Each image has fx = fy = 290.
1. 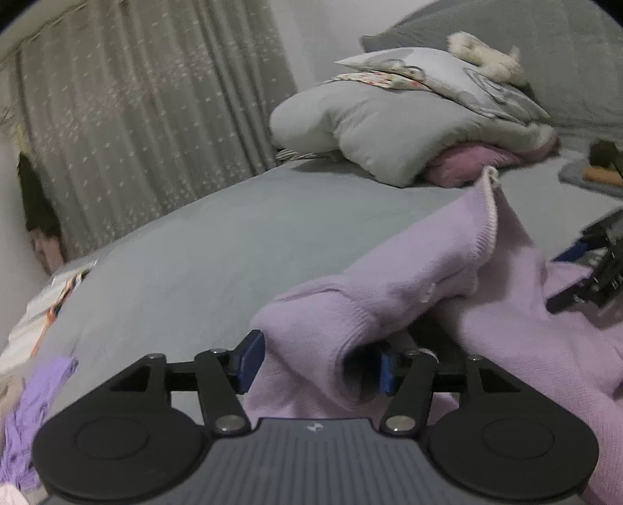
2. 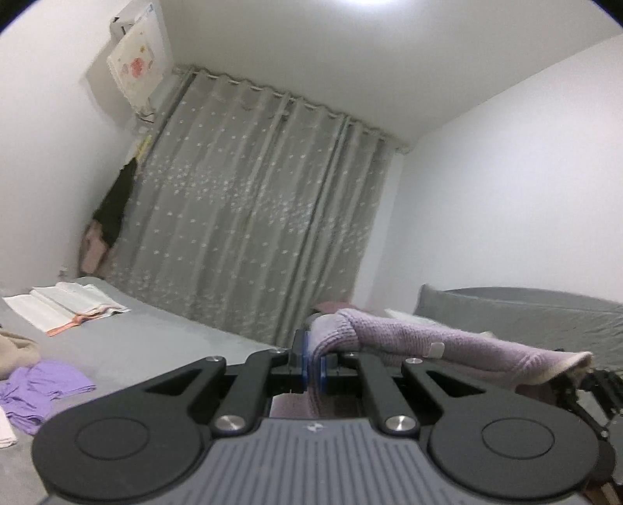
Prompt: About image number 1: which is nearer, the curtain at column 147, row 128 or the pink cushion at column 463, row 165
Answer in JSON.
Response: {"value": "pink cushion"}

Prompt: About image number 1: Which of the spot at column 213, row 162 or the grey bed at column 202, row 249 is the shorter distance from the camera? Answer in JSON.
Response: {"value": "grey bed at column 202, row 249"}

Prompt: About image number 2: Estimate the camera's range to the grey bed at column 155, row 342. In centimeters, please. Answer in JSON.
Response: {"value_cm": 97.7}

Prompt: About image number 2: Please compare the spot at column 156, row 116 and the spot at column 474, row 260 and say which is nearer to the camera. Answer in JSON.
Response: {"value": "spot at column 474, row 260"}

